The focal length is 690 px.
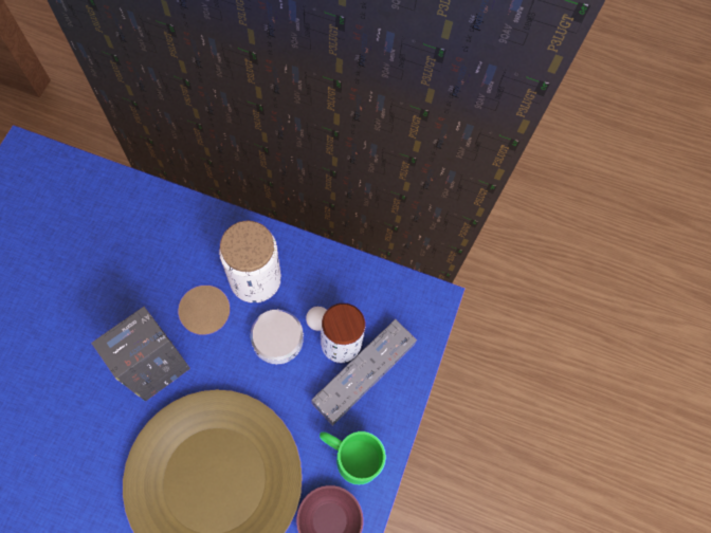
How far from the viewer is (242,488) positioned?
3.451 feet

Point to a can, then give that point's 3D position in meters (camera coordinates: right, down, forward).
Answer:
(276, 336), at (-0.127, 0.113, 1.108)

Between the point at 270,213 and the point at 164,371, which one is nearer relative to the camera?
the point at 164,371

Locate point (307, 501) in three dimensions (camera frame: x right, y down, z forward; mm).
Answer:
(-72, 352, 1031)

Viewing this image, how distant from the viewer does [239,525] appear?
3.388 feet

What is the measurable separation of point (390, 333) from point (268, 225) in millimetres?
295

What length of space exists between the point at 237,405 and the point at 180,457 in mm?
117

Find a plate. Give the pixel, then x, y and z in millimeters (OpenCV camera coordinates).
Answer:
(213, 469), at (-220, 313, 1059)

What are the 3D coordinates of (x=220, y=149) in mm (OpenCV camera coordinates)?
(-305, -264, 1546)

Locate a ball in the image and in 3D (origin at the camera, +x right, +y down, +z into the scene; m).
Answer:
[315, 317], at (-0.065, 0.083, 1.119)

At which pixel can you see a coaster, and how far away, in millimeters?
[204, 310], 1150 millimeters

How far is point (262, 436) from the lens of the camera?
1076 millimetres

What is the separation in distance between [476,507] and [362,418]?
86.9 cm

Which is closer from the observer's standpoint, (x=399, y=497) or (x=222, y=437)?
(x=222, y=437)

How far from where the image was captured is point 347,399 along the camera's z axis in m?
1.075

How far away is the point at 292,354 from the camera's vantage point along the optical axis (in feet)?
3.619

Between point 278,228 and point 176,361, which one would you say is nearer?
point 176,361

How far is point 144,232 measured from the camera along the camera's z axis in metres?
1.199

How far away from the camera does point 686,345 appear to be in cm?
201.0

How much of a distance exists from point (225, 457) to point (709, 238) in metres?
1.710

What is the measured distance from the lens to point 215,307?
3.782 feet
